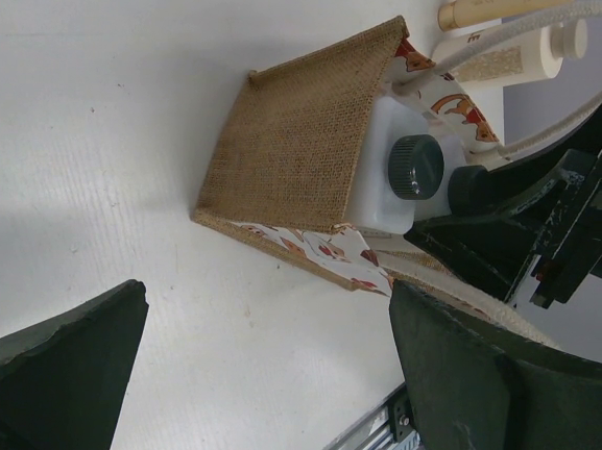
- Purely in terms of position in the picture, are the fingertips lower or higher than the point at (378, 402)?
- higher
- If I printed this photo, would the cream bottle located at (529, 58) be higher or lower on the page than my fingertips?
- higher
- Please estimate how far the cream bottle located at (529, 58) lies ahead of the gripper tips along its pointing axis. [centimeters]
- about 34.3 cm
